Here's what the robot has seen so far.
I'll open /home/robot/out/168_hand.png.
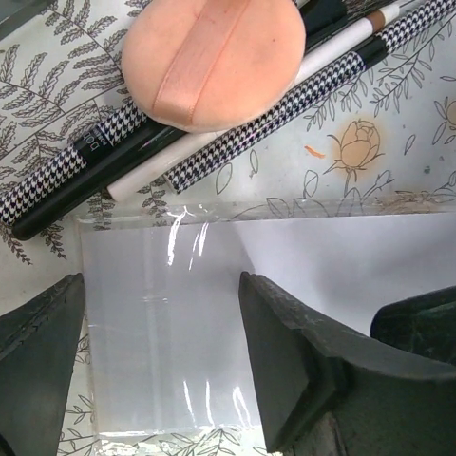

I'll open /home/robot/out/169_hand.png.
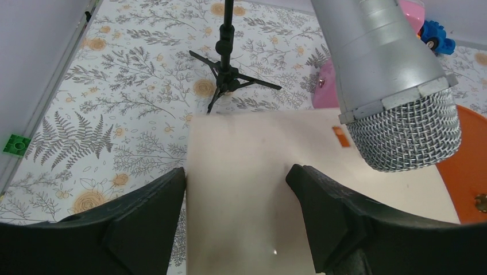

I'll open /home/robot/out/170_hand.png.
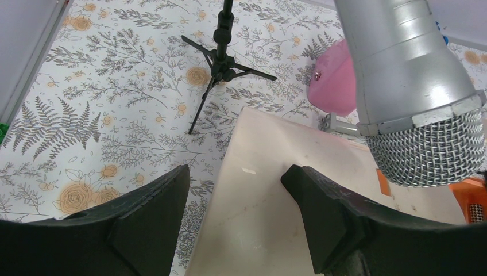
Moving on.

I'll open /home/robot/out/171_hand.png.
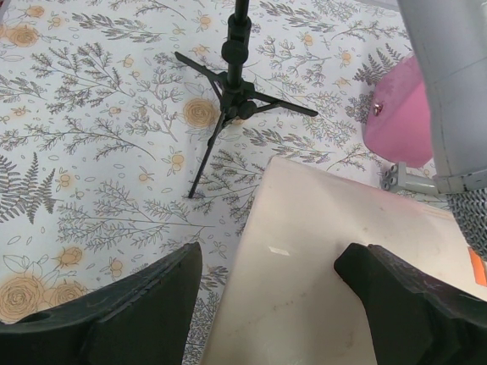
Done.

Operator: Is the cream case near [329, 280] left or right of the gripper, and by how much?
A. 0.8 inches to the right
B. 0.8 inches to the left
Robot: A.
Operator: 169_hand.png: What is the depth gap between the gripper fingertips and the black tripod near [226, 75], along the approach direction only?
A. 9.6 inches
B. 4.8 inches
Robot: A.
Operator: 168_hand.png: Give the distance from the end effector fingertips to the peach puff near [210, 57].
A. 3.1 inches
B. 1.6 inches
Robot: A.
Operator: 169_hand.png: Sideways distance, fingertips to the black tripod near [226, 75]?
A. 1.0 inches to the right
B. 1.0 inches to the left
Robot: B.
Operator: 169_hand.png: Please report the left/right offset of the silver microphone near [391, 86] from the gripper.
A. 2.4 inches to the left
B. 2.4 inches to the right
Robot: B.
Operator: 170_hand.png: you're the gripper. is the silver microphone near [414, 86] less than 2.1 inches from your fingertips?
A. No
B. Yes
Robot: A.
